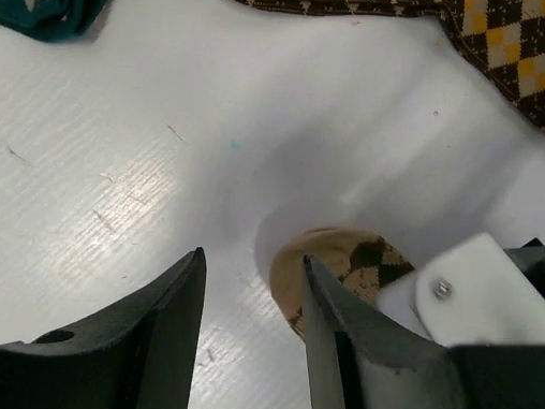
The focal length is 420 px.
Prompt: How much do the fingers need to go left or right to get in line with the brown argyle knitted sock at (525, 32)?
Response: In the left-right direction, the brown argyle knitted sock at (525, 32) is displaced from the claw by 164 millimetres right.

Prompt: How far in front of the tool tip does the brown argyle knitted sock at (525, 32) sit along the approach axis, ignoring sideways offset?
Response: The brown argyle knitted sock at (525, 32) lies ahead of the gripper tips, along the gripper axis, by 175 millimetres.

